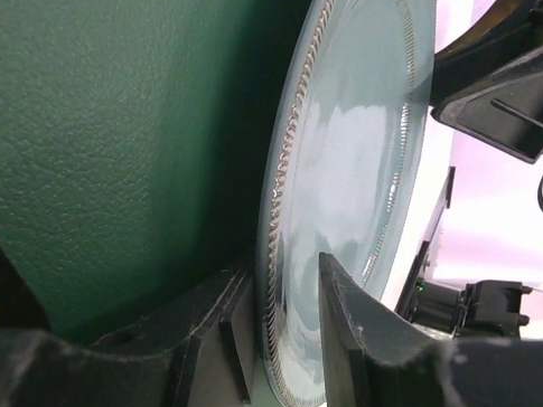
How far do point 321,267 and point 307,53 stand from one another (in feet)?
0.192

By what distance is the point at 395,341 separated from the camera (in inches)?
2.82

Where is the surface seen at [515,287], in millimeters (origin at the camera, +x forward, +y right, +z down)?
(544, 316, 109)

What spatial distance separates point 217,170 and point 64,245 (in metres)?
0.051

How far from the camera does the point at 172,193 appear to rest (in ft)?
0.363

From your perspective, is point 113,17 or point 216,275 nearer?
point 113,17

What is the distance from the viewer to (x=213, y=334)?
83 mm

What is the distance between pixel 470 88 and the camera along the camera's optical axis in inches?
9.66

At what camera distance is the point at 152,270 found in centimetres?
11.1

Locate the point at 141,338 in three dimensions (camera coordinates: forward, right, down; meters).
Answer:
(0.075, -0.022, 0.023)

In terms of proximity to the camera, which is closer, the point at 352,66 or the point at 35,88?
the point at 35,88

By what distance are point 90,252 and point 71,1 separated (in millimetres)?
47

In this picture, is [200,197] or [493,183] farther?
[493,183]

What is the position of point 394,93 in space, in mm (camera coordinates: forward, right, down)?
(238, 68, -61)

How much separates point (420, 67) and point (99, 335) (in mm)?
221

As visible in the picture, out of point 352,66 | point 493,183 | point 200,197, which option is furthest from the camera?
point 493,183

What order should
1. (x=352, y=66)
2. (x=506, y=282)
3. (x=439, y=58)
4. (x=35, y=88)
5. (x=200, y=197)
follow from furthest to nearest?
(x=506, y=282), (x=439, y=58), (x=352, y=66), (x=200, y=197), (x=35, y=88)

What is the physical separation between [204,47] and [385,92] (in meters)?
0.141

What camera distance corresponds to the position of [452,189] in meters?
0.814

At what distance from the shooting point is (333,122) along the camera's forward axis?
0.586 ft

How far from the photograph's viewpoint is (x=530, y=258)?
81.8cm

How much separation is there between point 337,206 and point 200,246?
0.096 metres

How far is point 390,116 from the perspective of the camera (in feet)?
0.797
